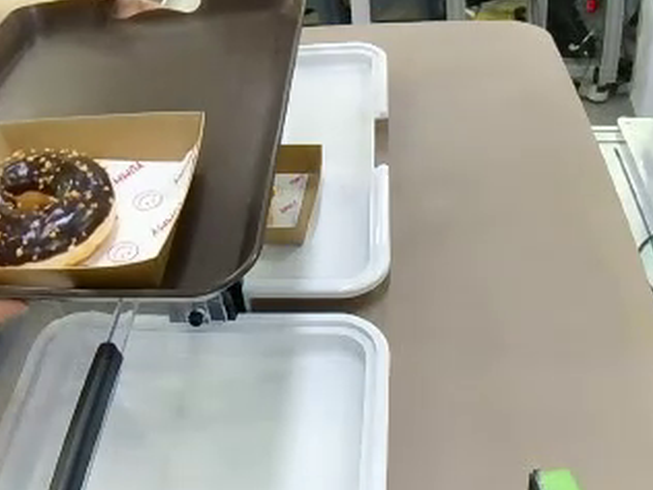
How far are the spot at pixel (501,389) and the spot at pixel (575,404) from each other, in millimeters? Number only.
61
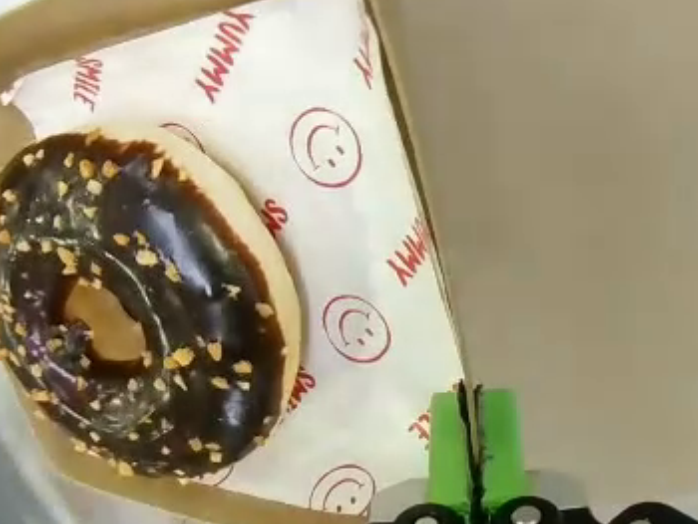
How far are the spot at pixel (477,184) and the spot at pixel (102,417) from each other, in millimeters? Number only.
326
